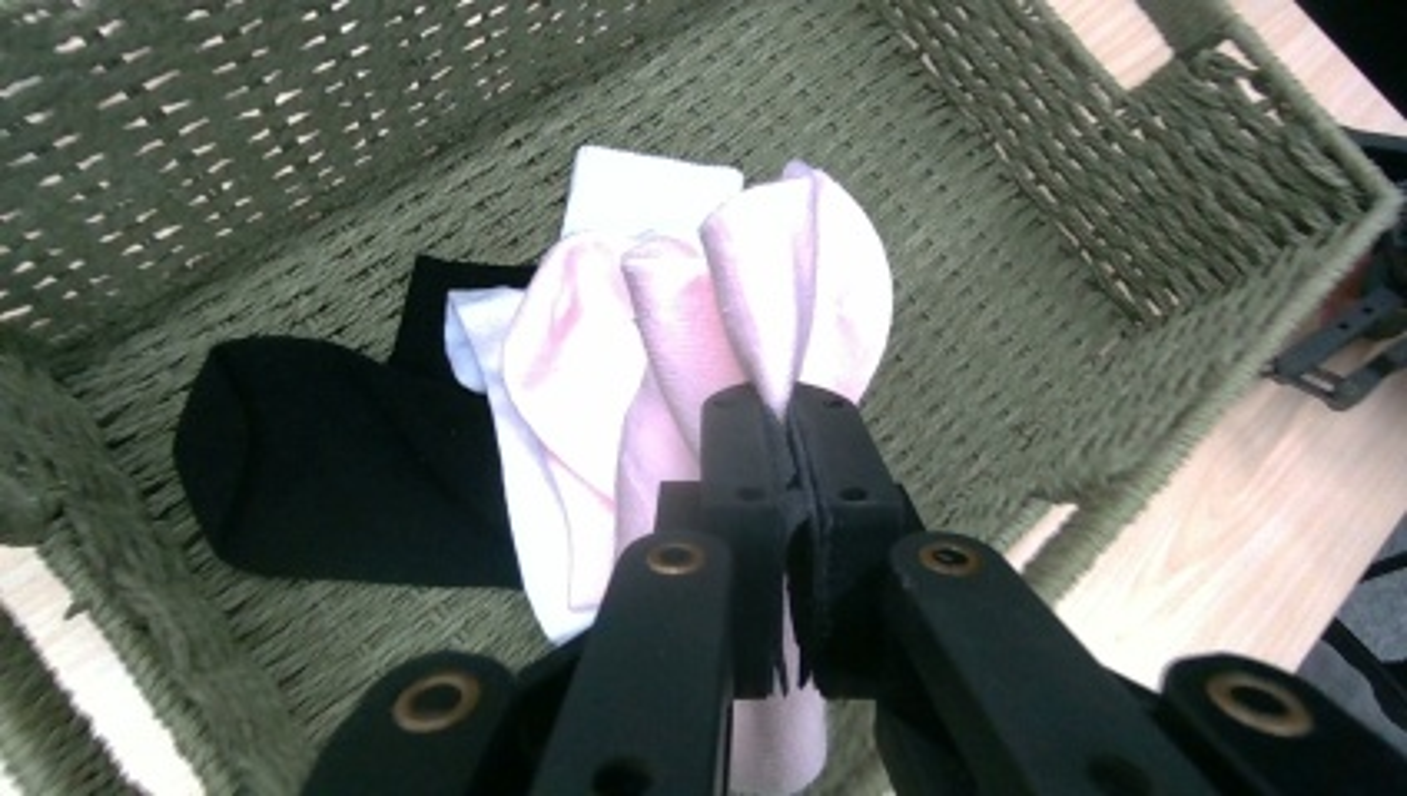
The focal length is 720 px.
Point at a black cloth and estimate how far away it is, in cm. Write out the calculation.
Pixel: (340, 469)
Edge pixels: (185, 413), (490, 423)
Apparent size = sqrt((490 - 185)^2 + (423 - 413)^2) = 305 px
Physical size: about 9.5 cm
Distance = focal length * physical size / apparent size = 720 * 9.5 / 305 = 22.4 cm
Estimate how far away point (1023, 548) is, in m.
0.306
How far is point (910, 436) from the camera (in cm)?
30.1
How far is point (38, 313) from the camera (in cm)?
22.9
